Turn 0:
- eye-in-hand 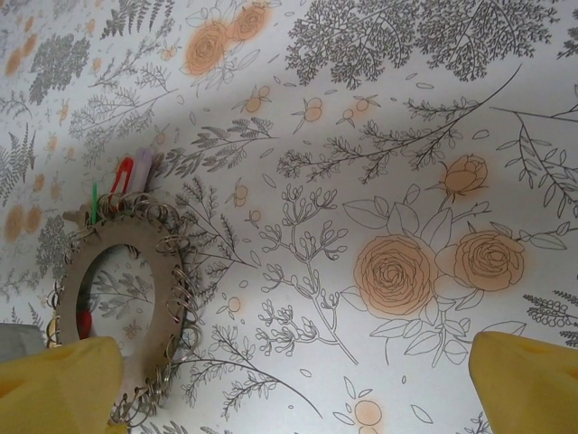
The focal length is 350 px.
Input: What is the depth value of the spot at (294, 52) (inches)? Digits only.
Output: 8.9
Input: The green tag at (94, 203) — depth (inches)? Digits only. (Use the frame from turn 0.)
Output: 11.3
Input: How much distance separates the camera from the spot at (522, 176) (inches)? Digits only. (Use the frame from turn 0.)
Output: 5.9
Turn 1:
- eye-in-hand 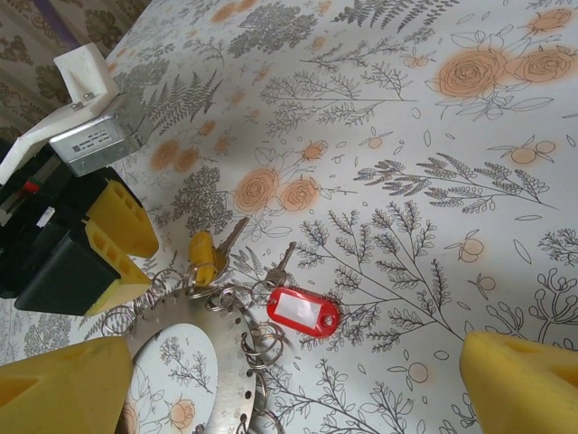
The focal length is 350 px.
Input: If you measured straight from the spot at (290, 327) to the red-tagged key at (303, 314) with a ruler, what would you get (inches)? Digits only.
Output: 0.5
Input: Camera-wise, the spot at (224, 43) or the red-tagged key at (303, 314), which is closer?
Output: red-tagged key at (303, 314)
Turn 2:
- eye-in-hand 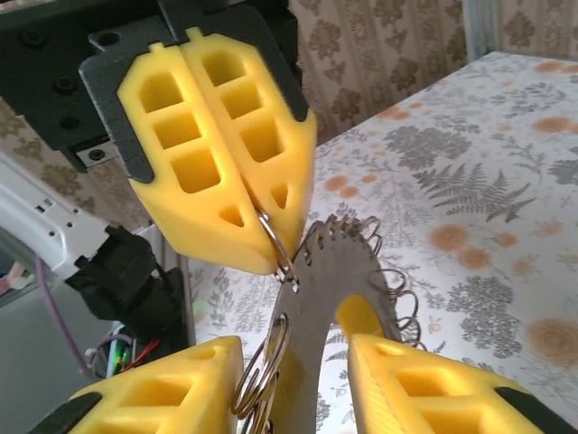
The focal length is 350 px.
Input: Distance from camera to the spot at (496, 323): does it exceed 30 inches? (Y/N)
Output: N
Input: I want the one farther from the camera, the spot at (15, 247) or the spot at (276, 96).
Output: spot at (15, 247)
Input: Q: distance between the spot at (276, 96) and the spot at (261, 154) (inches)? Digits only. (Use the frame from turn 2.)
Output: 0.6
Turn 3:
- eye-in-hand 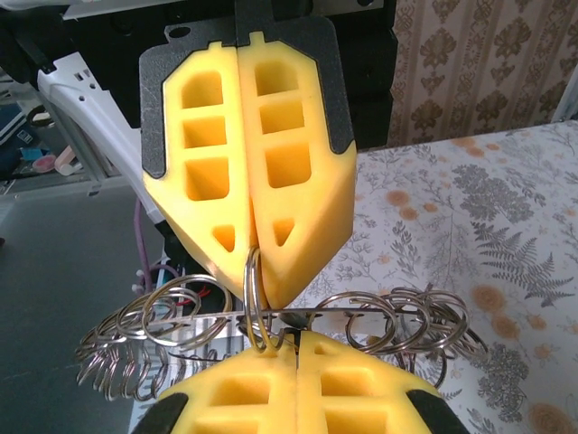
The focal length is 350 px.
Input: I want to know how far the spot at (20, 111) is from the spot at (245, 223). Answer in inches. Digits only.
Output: 40.5
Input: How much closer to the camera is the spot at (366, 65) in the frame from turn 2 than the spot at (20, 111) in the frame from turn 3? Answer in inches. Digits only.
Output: 4.7
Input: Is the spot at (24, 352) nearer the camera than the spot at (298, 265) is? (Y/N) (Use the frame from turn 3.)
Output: N
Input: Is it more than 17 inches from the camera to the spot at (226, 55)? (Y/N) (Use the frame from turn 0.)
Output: N
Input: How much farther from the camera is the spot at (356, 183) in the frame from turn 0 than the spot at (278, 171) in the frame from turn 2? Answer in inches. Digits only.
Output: 3.9
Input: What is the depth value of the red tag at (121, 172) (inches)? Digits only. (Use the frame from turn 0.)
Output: 11.5
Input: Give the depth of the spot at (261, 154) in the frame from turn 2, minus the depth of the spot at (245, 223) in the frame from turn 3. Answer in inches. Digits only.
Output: 0.8
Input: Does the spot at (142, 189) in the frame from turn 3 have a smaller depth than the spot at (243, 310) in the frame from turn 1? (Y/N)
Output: N
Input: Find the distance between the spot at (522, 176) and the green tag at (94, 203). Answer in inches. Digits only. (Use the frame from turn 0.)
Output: 11.6
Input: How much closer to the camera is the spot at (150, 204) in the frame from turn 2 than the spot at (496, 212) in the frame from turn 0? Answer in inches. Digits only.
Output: 2.7
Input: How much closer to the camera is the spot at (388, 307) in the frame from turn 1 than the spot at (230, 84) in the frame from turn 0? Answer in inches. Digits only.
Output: 2.4
